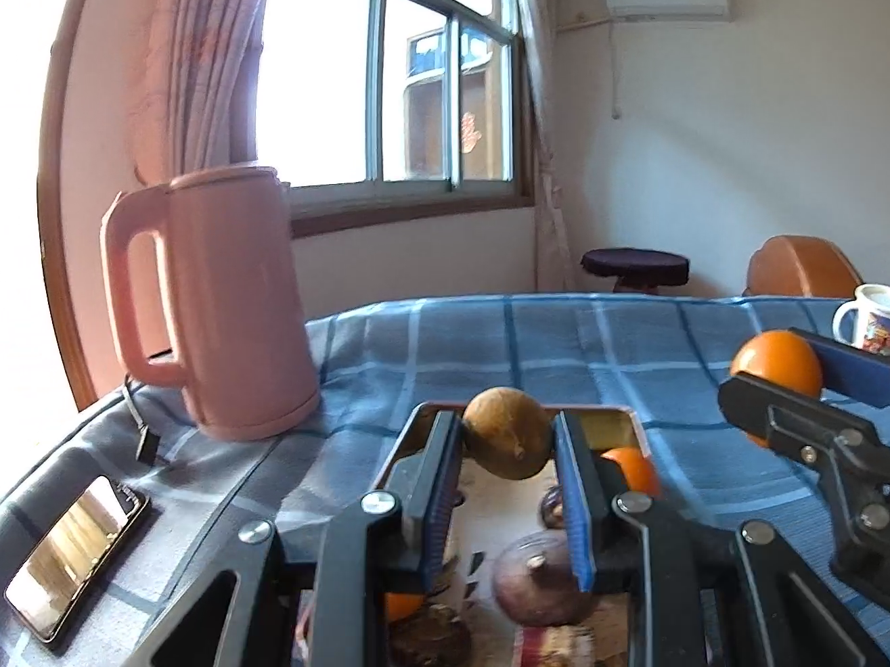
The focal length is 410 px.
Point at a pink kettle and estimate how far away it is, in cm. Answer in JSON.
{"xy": [241, 368], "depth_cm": 29.2}
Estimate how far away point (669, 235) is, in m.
2.419
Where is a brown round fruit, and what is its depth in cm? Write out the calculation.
Position in the image: (509, 429)
Endpoints: (504, 388), (511, 479)
Size in pixels = sqrt((511 - 504)^2 + (479 - 388)^2) = 91 px
Physical size ≈ 2.7 cm
Distance = focal length * physical size / size in pixels = 410 * 2.7 / 91 = 12.2 cm
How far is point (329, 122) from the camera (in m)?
1.211
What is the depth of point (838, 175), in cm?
176.8
